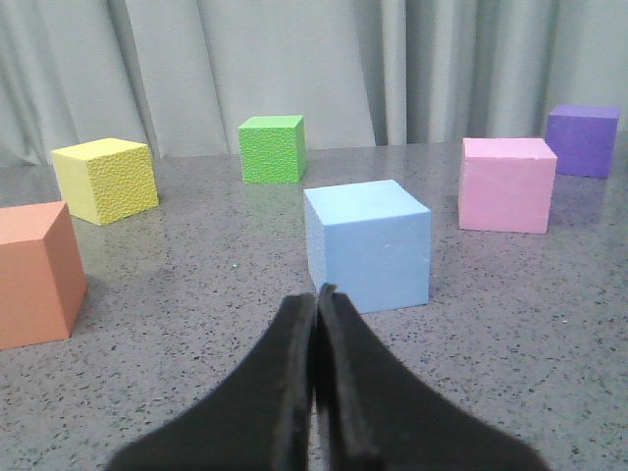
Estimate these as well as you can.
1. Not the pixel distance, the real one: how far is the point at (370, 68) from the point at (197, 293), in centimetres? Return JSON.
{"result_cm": 42.3}
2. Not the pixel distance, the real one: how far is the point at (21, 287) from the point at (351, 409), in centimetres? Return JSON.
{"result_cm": 24.7}
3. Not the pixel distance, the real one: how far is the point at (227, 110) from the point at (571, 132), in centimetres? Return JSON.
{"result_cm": 40.2}
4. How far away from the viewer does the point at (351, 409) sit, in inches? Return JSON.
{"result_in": 2.7}
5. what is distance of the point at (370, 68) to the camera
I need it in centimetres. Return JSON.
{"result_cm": 62.7}
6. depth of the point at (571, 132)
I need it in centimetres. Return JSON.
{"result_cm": 47.9}
